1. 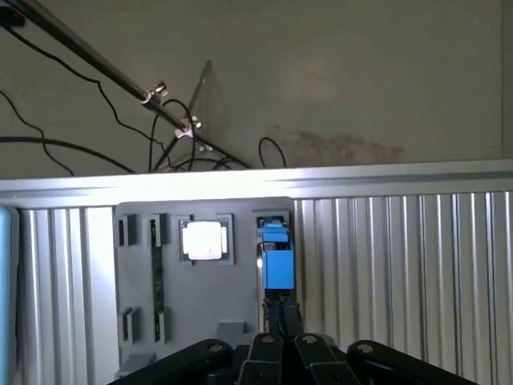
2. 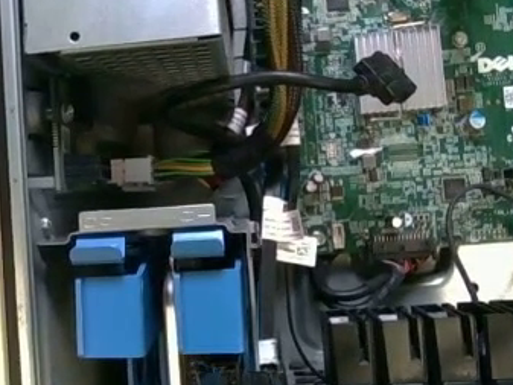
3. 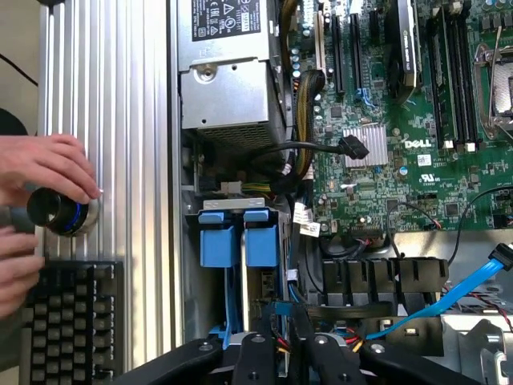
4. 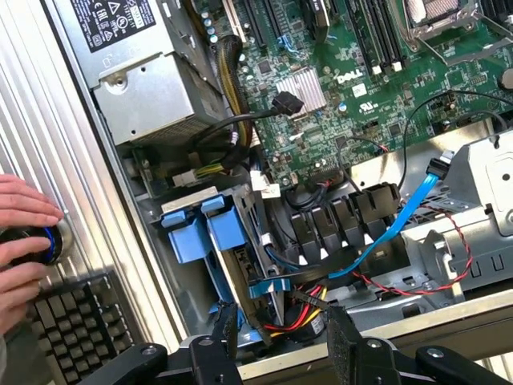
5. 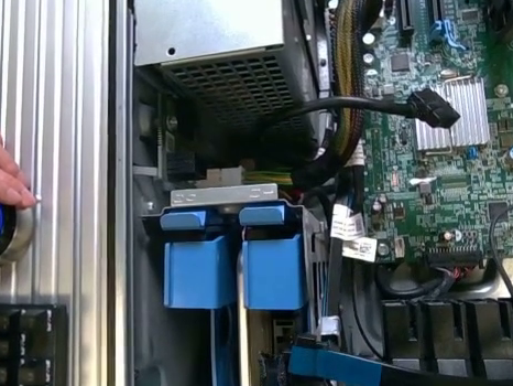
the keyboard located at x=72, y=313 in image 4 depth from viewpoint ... 39.4 cm
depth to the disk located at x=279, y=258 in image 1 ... 21.2 cm
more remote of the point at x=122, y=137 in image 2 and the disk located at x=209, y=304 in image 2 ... the point at x=122, y=137 in image 2
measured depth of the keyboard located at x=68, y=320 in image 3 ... 37.3 cm
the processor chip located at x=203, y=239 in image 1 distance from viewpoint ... 35.3 cm
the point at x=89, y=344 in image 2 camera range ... 18.9 cm
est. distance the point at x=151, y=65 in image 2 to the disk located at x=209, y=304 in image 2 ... 8.6 cm
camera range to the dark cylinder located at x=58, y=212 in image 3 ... 36.9 cm
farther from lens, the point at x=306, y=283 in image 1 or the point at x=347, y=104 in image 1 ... the point at x=347, y=104 in image 1
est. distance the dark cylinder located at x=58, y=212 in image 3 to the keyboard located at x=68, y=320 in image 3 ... 13.0 cm
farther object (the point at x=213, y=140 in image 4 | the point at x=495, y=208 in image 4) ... the point at x=213, y=140 in image 4
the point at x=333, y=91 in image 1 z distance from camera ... 120.7 cm
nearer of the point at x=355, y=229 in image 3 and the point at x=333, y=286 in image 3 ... the point at x=333, y=286 in image 3
